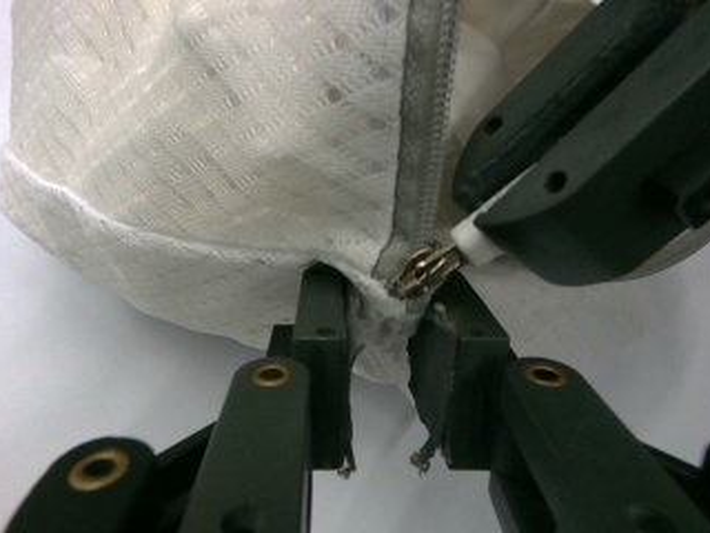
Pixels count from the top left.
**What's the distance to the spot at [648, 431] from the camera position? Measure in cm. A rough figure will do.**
Approx. 17 centimetres.

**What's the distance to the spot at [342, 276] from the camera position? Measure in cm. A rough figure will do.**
Approx. 9 centimetres.

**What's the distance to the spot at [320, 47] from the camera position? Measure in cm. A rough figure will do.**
Approx. 9 centimetres.

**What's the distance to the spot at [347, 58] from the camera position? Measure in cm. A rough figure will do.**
Approx. 9 centimetres.

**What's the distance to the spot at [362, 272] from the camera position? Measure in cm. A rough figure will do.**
Approx. 9 centimetres.

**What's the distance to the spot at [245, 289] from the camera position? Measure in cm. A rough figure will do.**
Approx. 10 centimetres.

